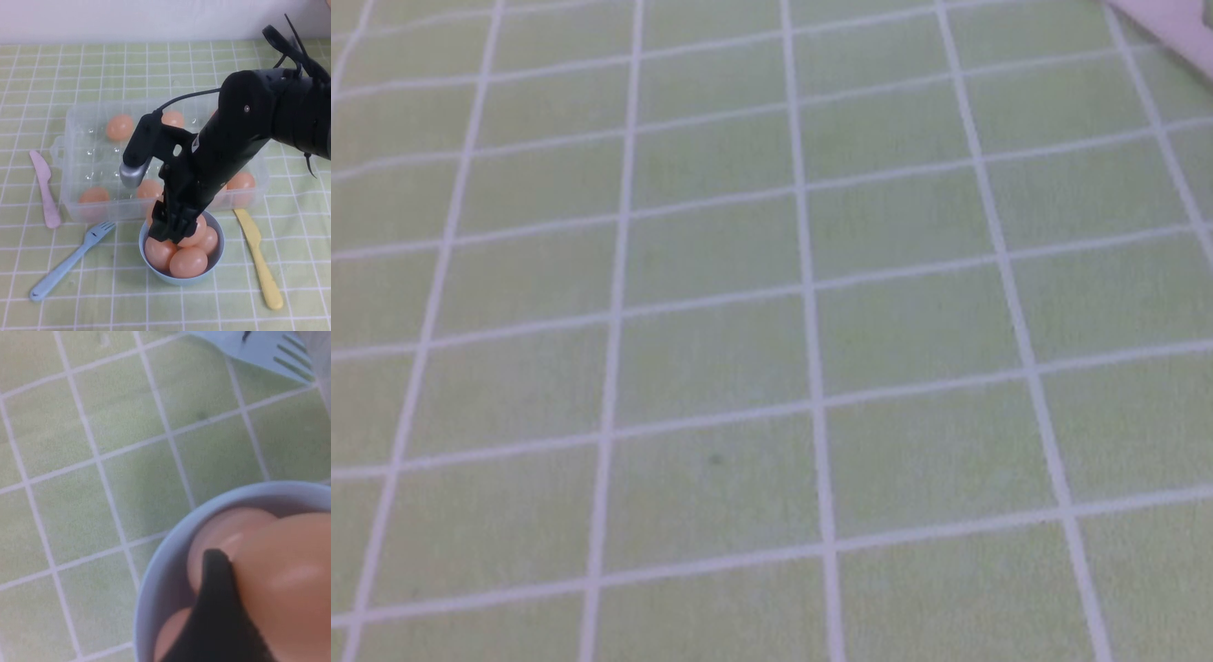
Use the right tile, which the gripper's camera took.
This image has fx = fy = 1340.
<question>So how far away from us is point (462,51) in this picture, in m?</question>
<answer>About 0.459 meters.</answer>
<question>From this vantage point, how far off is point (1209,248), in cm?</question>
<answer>I'd estimate 31.9 centimeters.</answer>
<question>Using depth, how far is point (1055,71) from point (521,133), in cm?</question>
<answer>They're about 16.2 centimeters apart.</answer>
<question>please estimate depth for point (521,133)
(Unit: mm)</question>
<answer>Close to 414 millimeters.</answer>
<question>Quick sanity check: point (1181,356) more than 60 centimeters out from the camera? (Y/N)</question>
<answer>N</answer>
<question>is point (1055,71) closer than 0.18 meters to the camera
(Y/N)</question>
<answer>N</answer>
